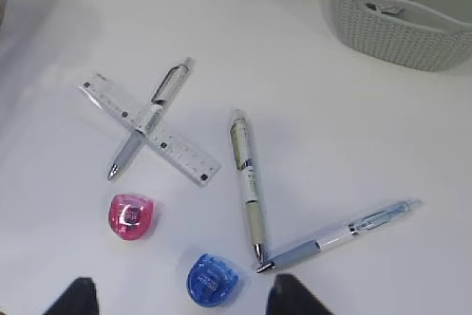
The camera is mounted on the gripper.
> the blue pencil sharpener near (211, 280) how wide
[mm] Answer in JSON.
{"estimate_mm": 38}
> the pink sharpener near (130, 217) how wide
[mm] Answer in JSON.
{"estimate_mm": 39}
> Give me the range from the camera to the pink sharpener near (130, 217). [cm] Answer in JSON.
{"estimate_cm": 46.0}
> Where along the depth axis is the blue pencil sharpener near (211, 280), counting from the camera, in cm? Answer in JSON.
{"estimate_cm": 42.9}
